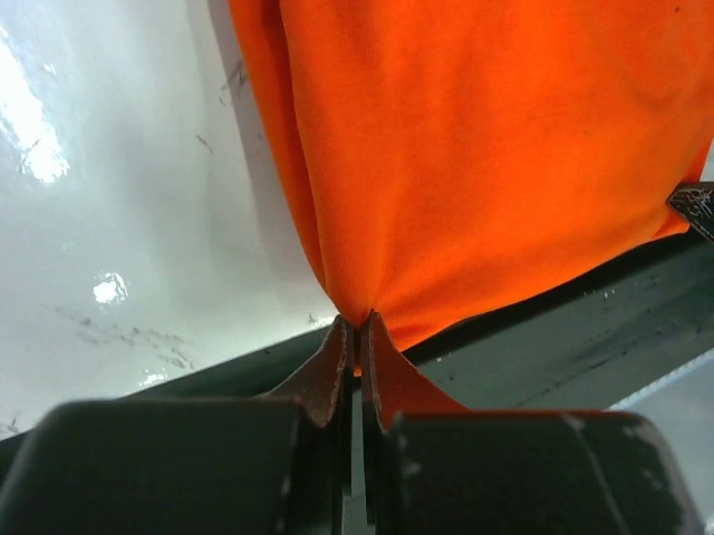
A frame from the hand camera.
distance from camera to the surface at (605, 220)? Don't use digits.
Twenty-one centimetres
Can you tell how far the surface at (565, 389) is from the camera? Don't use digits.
Twenty-eight centimetres
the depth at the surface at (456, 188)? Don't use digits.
Sixteen centimetres
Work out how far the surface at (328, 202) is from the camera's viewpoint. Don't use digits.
Thirteen centimetres
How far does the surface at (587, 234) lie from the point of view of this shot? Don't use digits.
Twenty centimetres
